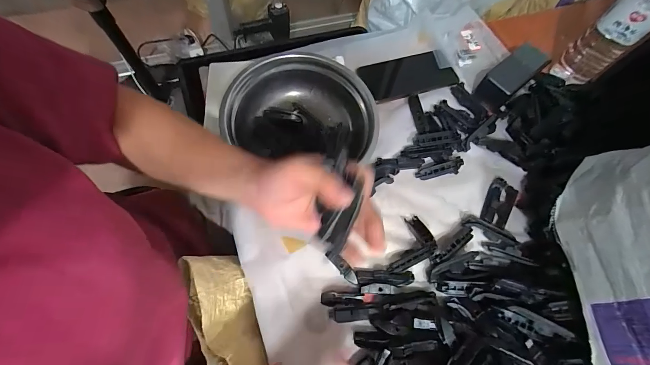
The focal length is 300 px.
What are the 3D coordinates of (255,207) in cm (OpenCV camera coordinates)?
(-6.8, 2.5, 29.1)

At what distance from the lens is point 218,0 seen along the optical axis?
1238 mm

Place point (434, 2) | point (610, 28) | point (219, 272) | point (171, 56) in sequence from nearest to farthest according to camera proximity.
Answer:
point (219, 272), point (610, 28), point (434, 2), point (171, 56)

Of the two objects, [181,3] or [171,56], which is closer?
[171,56]

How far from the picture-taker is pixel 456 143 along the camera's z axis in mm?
454

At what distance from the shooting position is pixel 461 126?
1.566 ft

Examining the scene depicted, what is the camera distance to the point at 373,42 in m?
0.548

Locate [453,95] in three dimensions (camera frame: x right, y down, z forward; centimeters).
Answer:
(21.8, -14.8, 50.1)

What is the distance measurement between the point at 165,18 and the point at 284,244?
1.529m

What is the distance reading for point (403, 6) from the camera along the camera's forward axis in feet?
3.409

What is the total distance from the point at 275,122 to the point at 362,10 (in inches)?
41.92

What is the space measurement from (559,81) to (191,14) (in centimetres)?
145.5

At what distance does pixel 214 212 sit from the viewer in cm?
47.2

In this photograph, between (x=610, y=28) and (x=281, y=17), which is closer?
(x=610, y=28)

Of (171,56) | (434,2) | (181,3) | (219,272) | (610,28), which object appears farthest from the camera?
(181,3)

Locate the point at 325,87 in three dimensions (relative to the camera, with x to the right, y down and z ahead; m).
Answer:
(0.000, -0.142, 0.445)

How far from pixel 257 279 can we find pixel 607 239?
377 mm

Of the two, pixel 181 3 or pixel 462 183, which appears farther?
pixel 181 3

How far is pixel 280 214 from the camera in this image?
0.289m

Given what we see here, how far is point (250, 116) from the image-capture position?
0.438m

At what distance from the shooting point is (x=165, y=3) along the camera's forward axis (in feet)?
4.435

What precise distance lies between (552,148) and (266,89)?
0.435 metres

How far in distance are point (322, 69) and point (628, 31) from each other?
1.462ft
